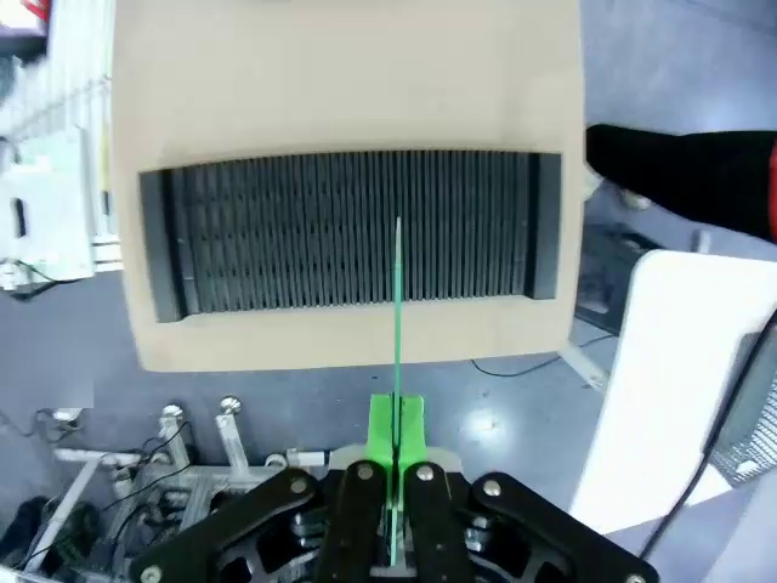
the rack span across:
177 mm.
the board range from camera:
492 mm.
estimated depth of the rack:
472 mm.
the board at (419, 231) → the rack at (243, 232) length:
202 mm.
